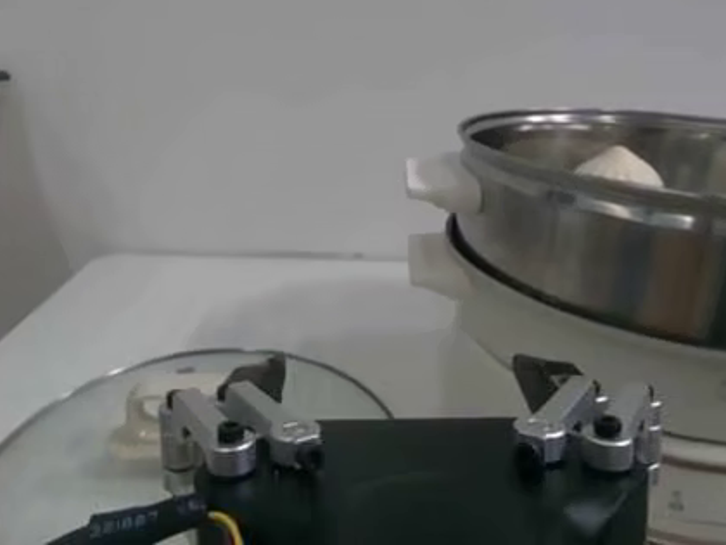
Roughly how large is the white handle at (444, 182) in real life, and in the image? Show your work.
Actual span ≈ 4.4 cm
Edge pixels: (407, 182), (477, 182)
Apparent span = 477 - 407 = 70 px
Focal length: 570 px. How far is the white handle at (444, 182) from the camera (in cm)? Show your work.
Depth = focal length * actual span / apparent span = 570 * 4.4 / 70 = 35.8 cm
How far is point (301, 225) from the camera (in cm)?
71.8
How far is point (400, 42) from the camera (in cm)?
64.5
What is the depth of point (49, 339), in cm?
53.1
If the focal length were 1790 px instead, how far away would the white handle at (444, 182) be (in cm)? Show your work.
Depth = focal length * actual span / apparent span = 1790 * 4.4 / 70 = 112.5 cm
